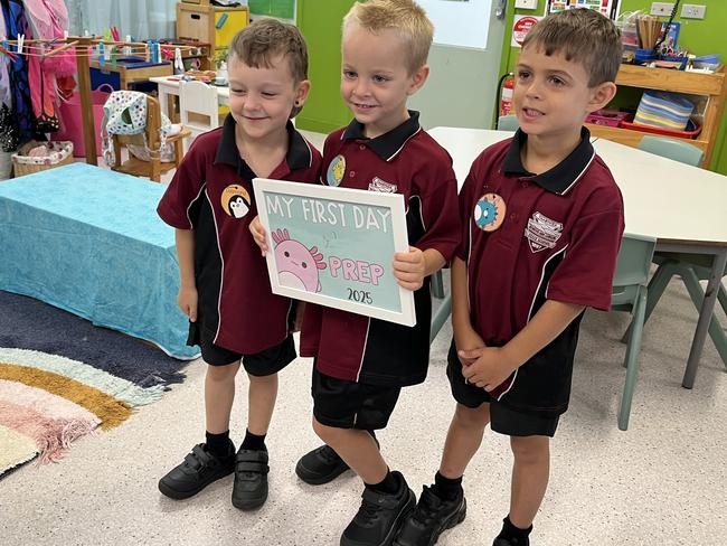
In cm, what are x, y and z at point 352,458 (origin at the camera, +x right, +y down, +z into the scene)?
(-2, 43, 156)

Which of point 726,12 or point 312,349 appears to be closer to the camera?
point 312,349

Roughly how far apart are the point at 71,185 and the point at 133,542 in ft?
5.43

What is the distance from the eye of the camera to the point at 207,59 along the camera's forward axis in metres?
5.18

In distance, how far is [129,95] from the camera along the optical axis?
3191 millimetres

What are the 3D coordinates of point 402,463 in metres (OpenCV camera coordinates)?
(0.12, 0.57, 2.01)

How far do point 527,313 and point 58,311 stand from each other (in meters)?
2.06

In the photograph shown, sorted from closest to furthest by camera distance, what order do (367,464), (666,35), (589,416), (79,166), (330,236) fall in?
1. (330,236)
2. (367,464)
3. (589,416)
4. (79,166)
5. (666,35)

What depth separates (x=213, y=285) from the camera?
5.11 feet

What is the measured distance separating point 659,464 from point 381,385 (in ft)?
3.88

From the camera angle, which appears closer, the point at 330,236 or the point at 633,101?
the point at 330,236

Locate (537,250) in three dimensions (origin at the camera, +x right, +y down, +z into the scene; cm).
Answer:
(32, -4, 125)

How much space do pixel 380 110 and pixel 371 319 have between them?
42 cm

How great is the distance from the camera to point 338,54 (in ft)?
18.7

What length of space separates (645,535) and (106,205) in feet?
7.07

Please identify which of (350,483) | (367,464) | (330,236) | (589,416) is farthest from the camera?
(589,416)

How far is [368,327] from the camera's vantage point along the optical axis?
1384mm

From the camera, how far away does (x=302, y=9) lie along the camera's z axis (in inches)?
225

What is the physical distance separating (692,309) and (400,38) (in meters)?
2.55

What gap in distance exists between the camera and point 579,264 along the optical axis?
1.21 metres

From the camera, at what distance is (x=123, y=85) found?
445 cm

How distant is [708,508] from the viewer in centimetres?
193

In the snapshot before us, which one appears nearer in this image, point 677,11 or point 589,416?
point 589,416
